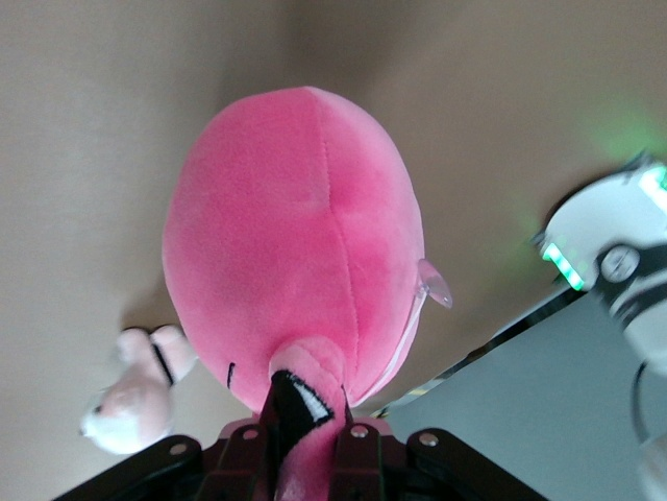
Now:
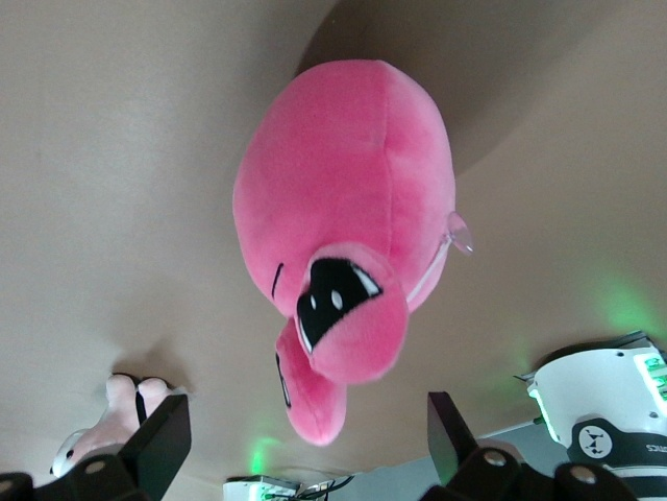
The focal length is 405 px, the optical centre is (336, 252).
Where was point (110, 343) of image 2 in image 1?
[113, 290]
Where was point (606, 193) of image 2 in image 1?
out of view
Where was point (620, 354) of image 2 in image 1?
[626, 184]
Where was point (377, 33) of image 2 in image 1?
out of view
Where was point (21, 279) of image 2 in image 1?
out of view
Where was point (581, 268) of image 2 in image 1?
[575, 80]
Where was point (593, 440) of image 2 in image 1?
[617, 265]
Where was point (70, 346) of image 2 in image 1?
[71, 302]
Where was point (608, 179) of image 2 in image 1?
out of view
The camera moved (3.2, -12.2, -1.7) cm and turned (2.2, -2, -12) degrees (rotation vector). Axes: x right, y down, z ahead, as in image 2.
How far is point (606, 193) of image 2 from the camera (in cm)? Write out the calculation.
Match in image 1: out of view, so can't triangulate
Estimated depth ≈ 34.8 cm
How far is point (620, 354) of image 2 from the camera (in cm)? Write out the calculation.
Match in image 1: (626, 184)
Lens distortion: small
Corrected for the turn = (626, 184) rotated by (-2.2, 2, 12) degrees = (653, 263)
Shift in y = 263 − 354 = -91 px
Pixels from centre = 263 − 252 = 11 px
Depth = (focal length × move down − pixels from centre × move ahead) / shift = (405 × (-12.2) − 11 × (-1.7)) / (-91) = (-4941 − (-18.7)) / (-91) = -4922.3 / (-91) = 54.1 cm
